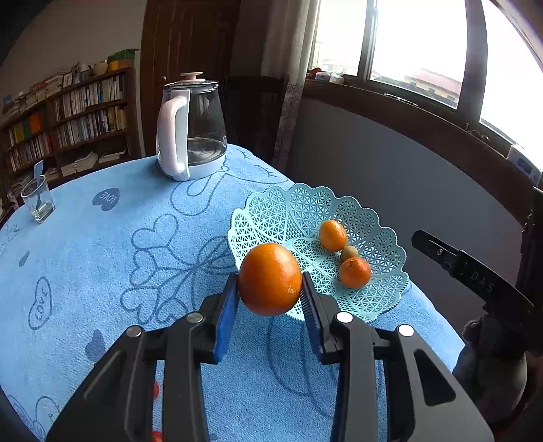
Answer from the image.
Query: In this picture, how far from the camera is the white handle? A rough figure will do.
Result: About 27 centimeters.
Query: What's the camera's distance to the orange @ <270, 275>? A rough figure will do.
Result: I'd estimate 10 centimeters.
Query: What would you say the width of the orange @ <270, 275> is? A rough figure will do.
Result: It measures about 3 centimeters.
